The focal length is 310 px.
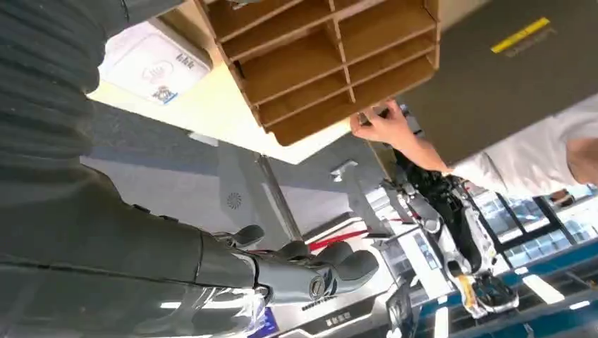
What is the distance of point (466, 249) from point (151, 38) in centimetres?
207.0

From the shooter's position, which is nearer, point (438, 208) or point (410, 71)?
point (410, 71)

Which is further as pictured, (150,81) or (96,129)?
(96,129)

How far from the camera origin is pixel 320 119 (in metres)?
0.346

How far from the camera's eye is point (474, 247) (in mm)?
1880

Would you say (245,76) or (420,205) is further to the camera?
(420,205)

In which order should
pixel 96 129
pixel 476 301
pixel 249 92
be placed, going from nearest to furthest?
pixel 249 92
pixel 96 129
pixel 476 301

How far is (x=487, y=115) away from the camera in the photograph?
1.335 feet

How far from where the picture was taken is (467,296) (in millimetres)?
1947

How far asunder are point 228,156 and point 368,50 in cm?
146.1

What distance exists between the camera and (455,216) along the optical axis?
1.987 metres

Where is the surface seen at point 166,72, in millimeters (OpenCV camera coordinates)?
(-142, -105, 322)

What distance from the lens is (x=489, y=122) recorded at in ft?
1.315

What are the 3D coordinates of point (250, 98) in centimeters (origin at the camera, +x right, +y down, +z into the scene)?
(-4.8, -7.2, 30.2)

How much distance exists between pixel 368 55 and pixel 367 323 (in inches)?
318.98

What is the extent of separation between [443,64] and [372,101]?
0.723ft

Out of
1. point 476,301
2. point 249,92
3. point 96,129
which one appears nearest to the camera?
point 249,92

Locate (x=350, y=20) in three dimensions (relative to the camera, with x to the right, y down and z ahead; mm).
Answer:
(54, -161, 321)

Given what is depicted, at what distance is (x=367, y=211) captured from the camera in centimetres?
367.3

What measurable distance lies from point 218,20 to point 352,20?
0.474ft

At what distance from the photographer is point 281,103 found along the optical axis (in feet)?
1.069

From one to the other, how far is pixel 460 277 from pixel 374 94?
1906 mm

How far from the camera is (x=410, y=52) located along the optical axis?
32.0 centimetres
